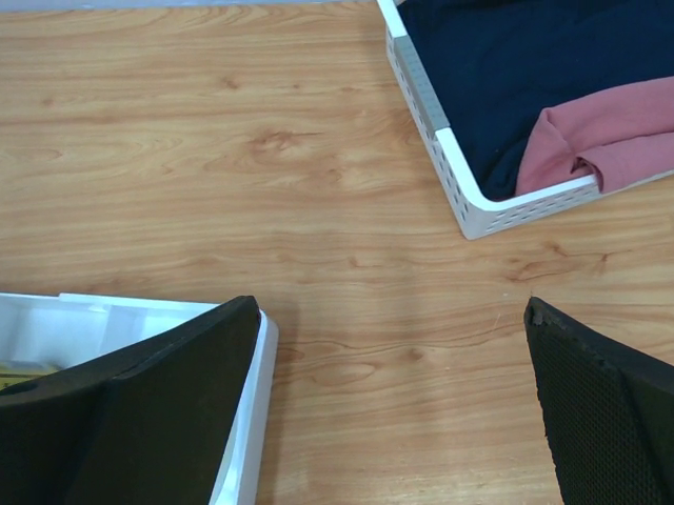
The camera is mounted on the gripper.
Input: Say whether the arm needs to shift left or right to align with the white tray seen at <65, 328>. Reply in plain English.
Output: Relative to my fingers, the white tray seen at <65, 328> is on my left.
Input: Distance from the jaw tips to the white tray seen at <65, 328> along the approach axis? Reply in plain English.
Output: The remaining forward travel before the fingers are even with the white tray seen at <65, 328> is 8.0 cm.
